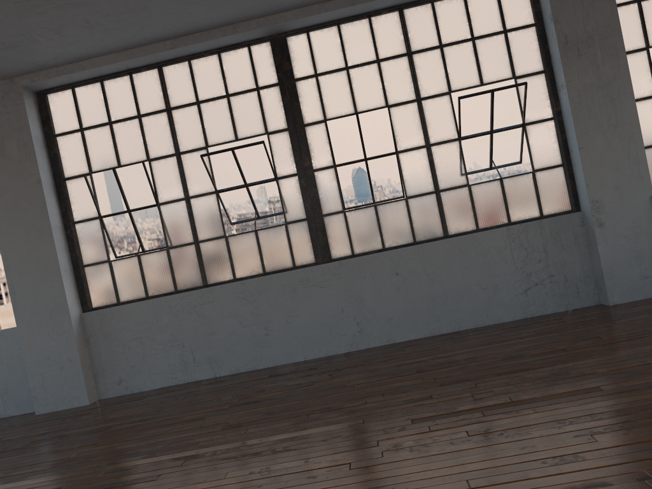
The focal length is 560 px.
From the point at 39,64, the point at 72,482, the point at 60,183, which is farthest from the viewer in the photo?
the point at 60,183

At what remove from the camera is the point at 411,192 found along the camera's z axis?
17.9 ft

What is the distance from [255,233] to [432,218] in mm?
1741

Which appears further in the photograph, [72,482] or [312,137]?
[312,137]

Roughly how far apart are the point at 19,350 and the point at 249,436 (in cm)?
353

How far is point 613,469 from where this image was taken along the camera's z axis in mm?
2103

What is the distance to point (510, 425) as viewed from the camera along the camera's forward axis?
2.75 meters

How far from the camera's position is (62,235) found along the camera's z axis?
18.6 ft

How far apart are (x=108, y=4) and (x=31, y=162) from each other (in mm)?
1869

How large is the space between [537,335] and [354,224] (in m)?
1.97

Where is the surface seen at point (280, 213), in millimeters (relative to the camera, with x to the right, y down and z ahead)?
(-475, -486, 5883)

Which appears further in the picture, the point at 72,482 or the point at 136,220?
the point at 136,220

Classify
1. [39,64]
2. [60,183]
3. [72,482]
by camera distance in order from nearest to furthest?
[72,482]
[39,64]
[60,183]

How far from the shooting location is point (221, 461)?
10.1ft

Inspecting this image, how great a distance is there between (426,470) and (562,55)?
4.18 meters

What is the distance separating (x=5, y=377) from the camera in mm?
5762

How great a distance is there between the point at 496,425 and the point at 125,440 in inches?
99.9

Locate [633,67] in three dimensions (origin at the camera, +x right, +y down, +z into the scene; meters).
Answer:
(2.88, -1.81, 5.28)

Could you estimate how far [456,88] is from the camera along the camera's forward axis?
5406 mm

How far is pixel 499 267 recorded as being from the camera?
17.6 ft

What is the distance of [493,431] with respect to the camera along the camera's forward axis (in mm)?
2710

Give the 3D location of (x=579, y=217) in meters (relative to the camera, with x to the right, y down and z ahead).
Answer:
(2.37, -0.40, 5.29)
